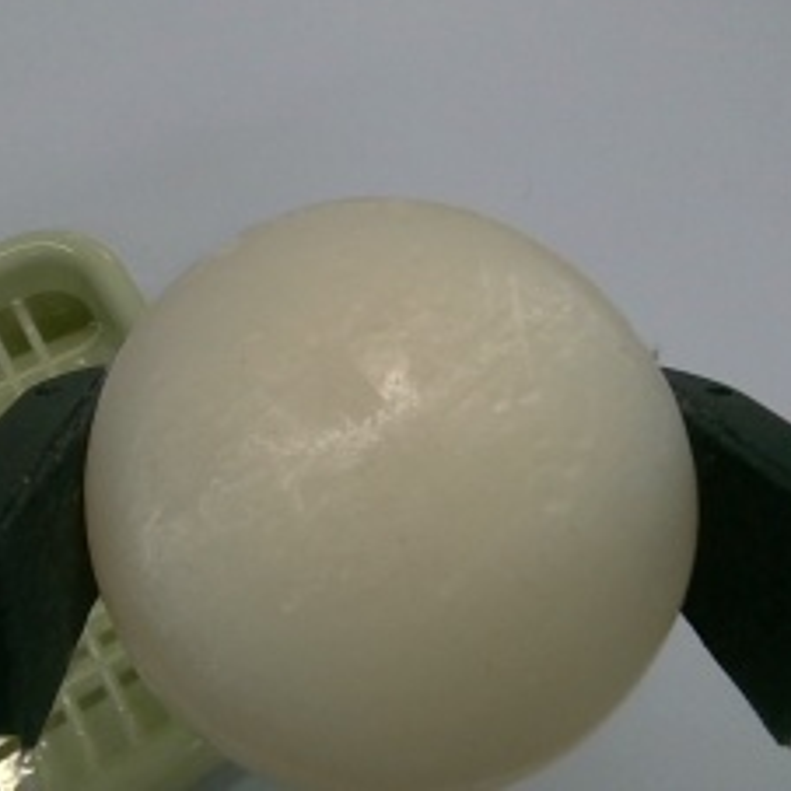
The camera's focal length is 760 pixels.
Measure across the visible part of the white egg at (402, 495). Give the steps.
Real size ≈ 6.1 cm
Endpoints: (89, 495), (694, 495)
Size in pixels = 694 - 89 = 605 px
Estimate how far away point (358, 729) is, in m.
0.066
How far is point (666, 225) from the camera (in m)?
0.235
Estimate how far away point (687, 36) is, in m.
0.276
